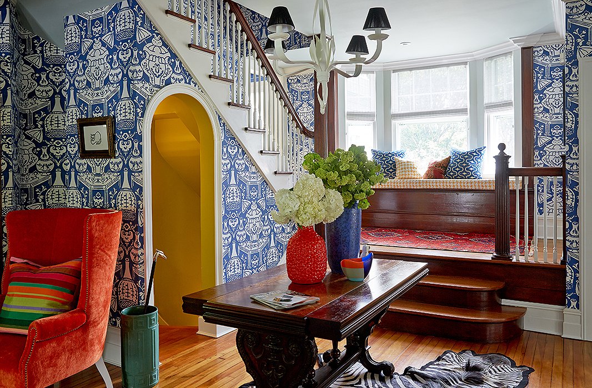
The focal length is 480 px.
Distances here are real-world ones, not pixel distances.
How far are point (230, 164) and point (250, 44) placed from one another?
3.90ft

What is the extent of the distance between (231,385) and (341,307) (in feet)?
4.51

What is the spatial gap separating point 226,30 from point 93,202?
73.1 inches

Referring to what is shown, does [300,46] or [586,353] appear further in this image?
[300,46]

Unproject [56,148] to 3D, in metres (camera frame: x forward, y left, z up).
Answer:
(3.54, 1.76, 0.33)

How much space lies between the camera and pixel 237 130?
4156 millimetres

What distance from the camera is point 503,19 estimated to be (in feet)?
17.6

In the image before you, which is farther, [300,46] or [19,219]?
[300,46]

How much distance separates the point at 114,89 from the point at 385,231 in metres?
4.03

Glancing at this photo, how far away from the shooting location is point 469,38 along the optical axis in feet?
20.1

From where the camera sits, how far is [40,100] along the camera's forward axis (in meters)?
3.49

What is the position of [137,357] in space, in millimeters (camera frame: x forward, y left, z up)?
(2787, 917, -949)

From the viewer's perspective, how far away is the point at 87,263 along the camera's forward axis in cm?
266

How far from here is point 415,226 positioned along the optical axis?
6375 mm

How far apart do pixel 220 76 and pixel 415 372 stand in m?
2.73

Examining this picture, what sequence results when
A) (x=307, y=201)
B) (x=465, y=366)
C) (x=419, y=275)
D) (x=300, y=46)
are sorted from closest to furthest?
(x=307, y=201) < (x=419, y=275) < (x=465, y=366) < (x=300, y=46)

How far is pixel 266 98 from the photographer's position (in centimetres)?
458

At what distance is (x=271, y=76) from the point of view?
459 cm

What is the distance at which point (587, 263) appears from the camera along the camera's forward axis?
144 inches

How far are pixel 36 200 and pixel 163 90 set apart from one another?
1.26 m

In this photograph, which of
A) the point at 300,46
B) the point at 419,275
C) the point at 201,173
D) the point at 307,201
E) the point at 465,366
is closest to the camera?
the point at 307,201

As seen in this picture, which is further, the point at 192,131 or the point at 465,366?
the point at 192,131

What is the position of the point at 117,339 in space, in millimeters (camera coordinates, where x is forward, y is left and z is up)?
(3359, 1245, -1016)
